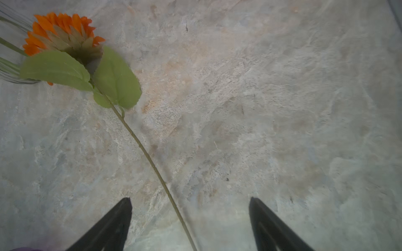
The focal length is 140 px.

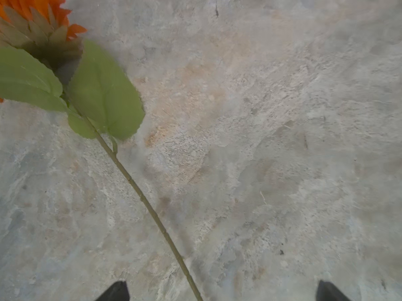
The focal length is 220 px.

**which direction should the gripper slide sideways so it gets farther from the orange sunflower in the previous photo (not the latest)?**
Right.

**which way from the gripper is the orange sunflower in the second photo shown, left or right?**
Left.

